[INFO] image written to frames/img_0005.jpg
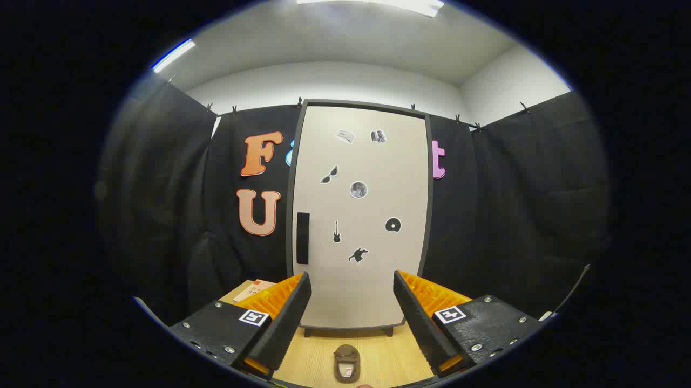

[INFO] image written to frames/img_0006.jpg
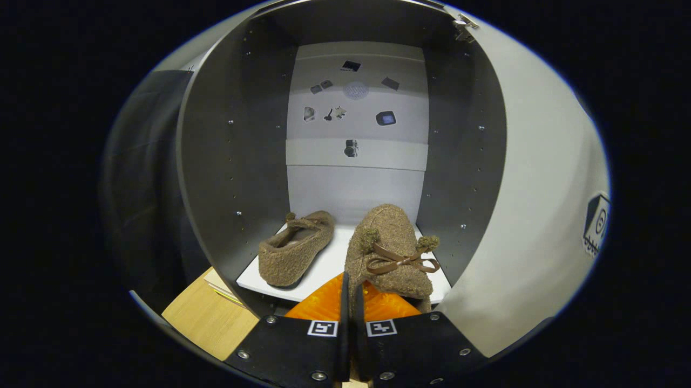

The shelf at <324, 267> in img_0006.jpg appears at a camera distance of 10.8 inches.
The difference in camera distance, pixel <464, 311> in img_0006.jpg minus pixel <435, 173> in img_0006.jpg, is -7.6 inches.
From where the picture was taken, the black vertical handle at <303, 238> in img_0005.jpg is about 15.2 inches away.
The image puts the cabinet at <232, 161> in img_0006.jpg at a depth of 8.5 inches.
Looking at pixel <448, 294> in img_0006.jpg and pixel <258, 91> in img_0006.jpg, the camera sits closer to pixel <448, 294> in img_0006.jpg.
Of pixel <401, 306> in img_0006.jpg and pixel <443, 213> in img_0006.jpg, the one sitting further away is pixel <443, 213> in img_0006.jpg.
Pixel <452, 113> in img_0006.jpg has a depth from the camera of 9.3 inches.
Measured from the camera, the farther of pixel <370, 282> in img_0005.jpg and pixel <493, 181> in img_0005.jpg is pixel <493, 181> in img_0005.jpg.
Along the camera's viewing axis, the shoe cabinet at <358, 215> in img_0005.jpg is 16.0 inches out.
